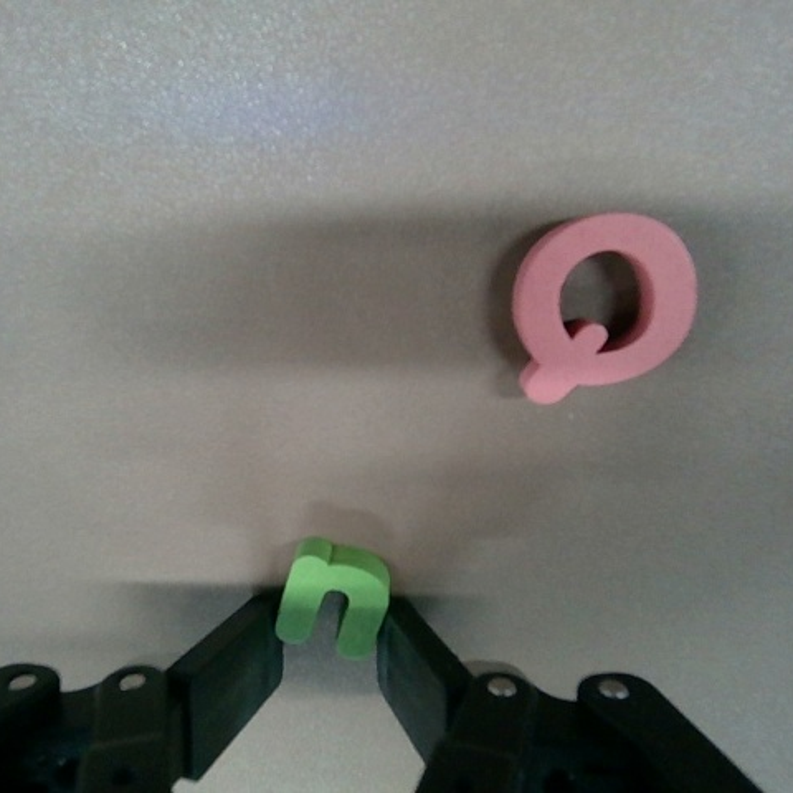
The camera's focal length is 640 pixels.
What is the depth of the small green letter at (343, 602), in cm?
13.9
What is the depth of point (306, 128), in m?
0.117
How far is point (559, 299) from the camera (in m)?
0.119
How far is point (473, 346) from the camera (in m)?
0.129
